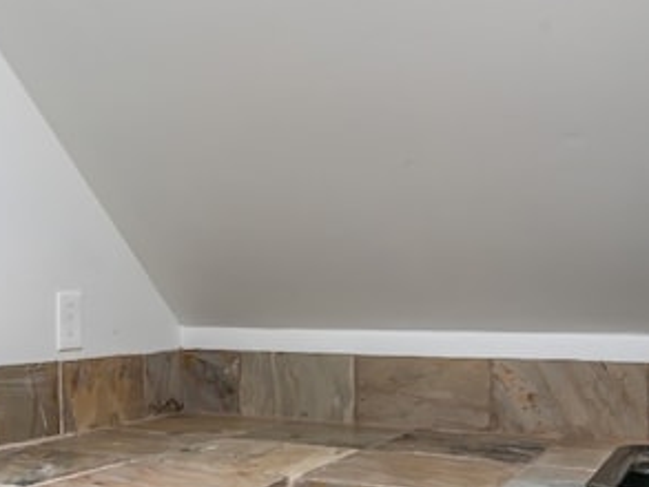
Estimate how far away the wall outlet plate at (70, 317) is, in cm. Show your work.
Edge pixels: (68, 290), (68, 352)
Physical size ≈ 12.9 cm
Size in pixels = 352 - 290 = 62 px
Focal length ≈ 910 px
Depth = focal length * physical size / size in pixels = 910 * 12.9 / 62 = 189.3 cm
